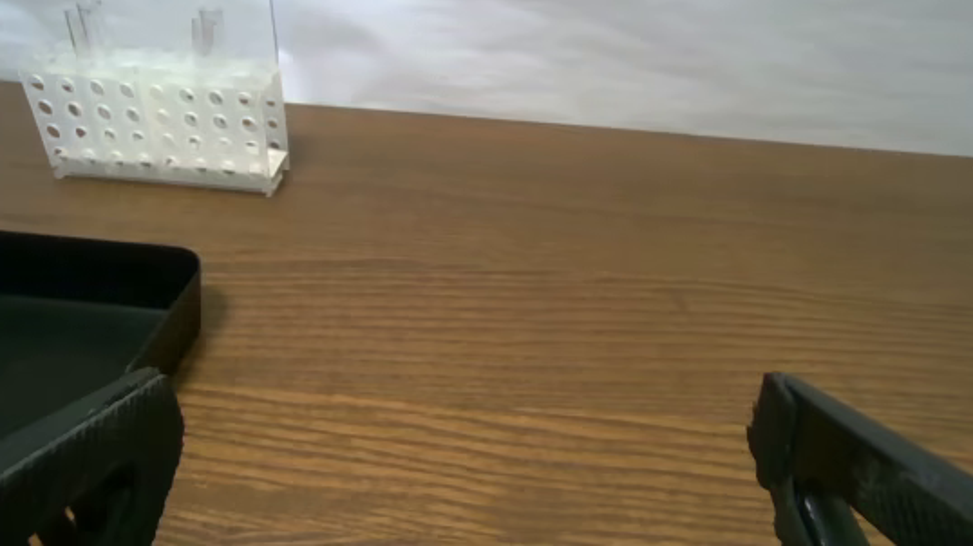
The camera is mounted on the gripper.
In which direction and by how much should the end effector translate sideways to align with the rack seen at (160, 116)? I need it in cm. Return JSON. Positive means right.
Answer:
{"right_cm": -23.3}
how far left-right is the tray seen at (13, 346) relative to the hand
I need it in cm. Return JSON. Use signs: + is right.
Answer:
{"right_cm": -24.9}
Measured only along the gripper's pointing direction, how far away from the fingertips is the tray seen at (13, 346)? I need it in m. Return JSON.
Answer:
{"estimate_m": 0.173}
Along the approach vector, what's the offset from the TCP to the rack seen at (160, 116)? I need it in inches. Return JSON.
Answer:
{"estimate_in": 13.7}
